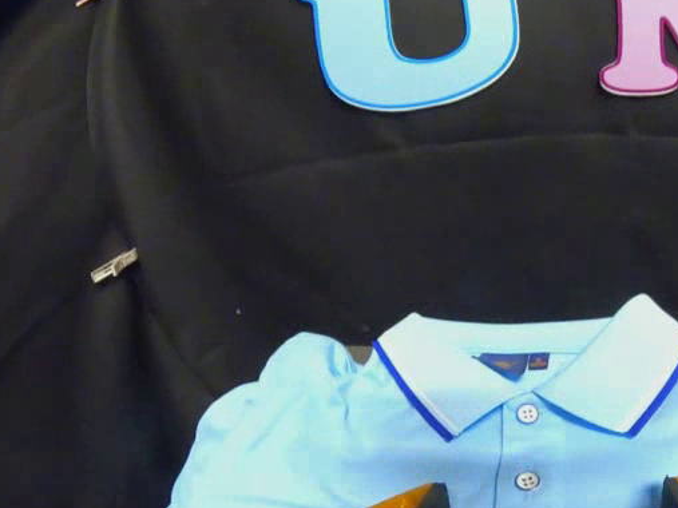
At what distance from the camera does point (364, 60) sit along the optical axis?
0.58 m

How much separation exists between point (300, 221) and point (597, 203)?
493 mm

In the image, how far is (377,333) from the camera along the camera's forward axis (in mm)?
830

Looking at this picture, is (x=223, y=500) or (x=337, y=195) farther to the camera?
(x=337, y=195)

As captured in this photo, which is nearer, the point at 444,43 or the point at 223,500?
the point at 223,500

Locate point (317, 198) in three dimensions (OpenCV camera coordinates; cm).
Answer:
(-4.1, -10.4, 72.7)

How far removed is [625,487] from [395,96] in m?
0.60

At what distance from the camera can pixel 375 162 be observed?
2.149 feet

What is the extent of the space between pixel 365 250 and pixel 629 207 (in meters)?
0.44

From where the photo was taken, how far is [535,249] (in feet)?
2.03

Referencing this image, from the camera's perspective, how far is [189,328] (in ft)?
2.94

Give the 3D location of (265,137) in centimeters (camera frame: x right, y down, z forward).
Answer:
(-14.5, -22.0, 70.7)

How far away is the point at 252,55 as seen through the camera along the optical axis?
25.39 inches

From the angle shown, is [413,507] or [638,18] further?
[638,18]

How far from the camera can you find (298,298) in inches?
33.92

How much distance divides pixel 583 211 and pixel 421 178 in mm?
253

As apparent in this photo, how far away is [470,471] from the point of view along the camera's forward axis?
149mm

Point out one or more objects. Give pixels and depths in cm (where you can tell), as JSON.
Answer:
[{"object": "shirt", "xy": [544, 479], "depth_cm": 12.9}, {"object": "small dark label", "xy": [510, 361]}]
